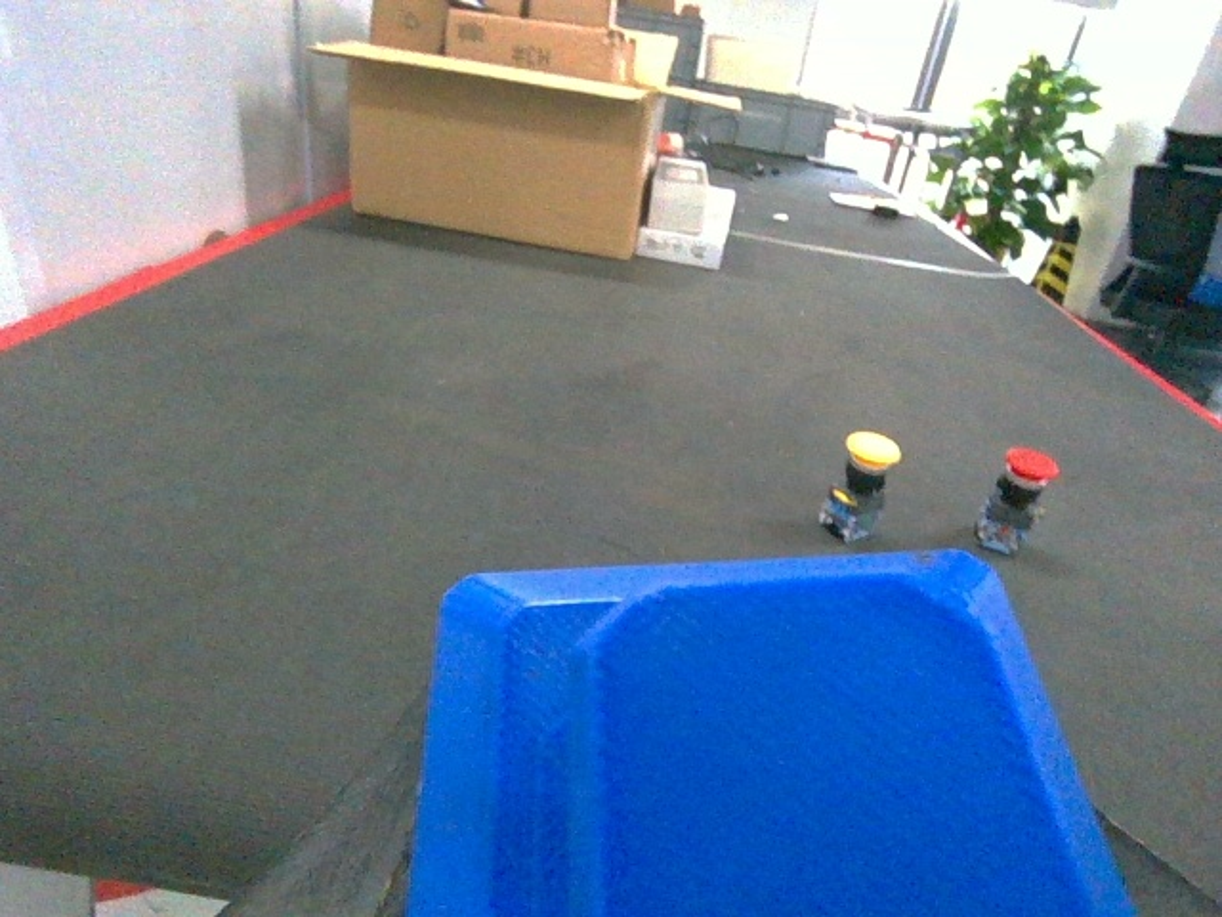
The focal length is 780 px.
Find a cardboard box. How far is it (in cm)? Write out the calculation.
Position in the image: (562, 48)
Edge pixels: (448, 35), (632, 58)
Apparent size = √((632 - 448)² + (58 - 35)²) = 185 px
Real size ≈ 27.5 cm
Depth = focal length · real size / apparent size = 780 · 27.5 / 185 = 115.9 cm
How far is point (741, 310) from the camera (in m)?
1.098
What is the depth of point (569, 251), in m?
1.236
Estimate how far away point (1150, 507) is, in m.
0.732
